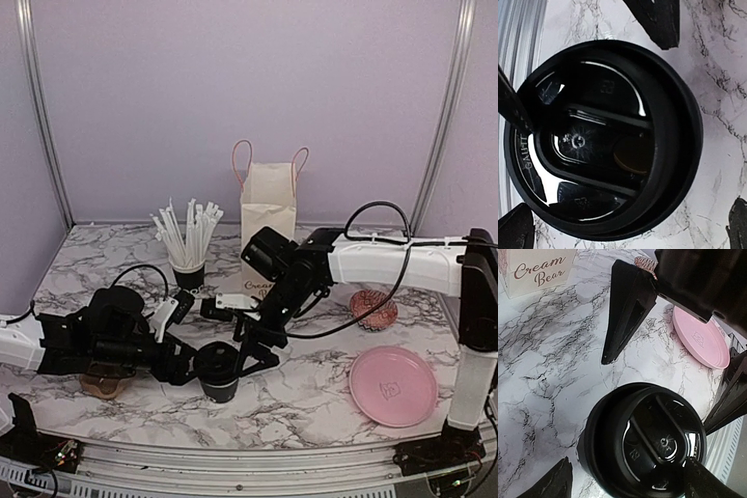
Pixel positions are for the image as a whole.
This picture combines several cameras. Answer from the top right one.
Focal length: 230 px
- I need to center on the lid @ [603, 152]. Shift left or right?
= left
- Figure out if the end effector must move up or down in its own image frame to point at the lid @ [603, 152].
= up
